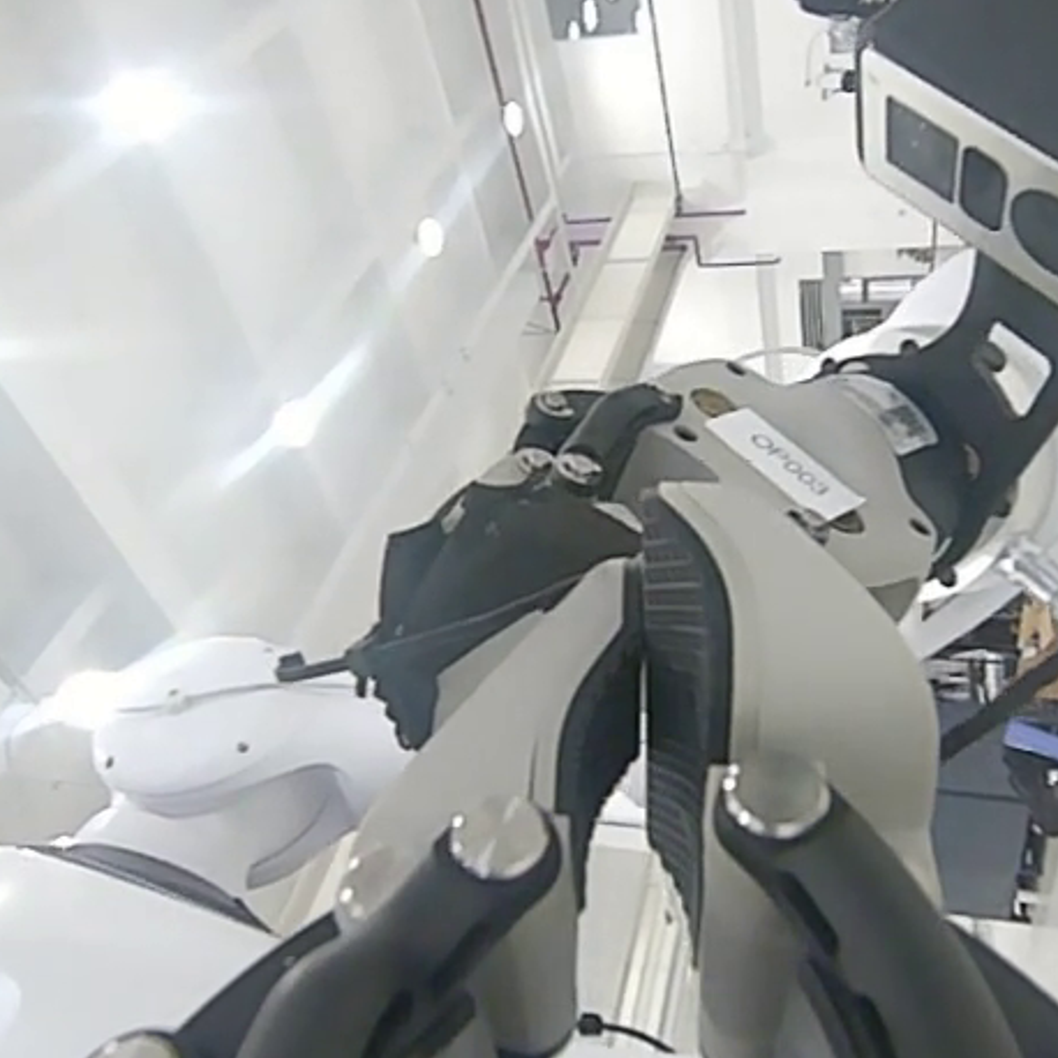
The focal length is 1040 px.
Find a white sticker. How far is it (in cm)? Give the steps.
Position in the image: (763, 442)
Opposite edges: (724, 413), (844, 514)
Size in the image = sqrt((844 - 724)^2 + (514 - 413)^2) = 157 px
Real size ≈ 3.5 cm
Distance from the camera = focal length * real size / size in the image = 1040 * 3.5 / 157 = 23.2 cm
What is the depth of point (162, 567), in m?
4.174
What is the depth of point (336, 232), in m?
4.870
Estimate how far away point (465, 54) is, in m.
5.722
